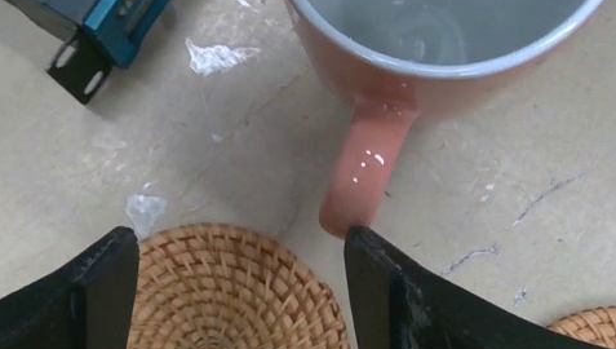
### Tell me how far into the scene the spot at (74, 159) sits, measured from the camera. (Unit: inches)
8.8 in.

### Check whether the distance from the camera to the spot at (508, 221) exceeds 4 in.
Yes.

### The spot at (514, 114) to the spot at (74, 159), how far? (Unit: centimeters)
18.1 cm.

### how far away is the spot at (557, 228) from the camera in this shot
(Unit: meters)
0.232 m.

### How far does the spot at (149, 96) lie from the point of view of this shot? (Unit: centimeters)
22.9 cm.

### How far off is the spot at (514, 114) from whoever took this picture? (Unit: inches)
9.4 in.

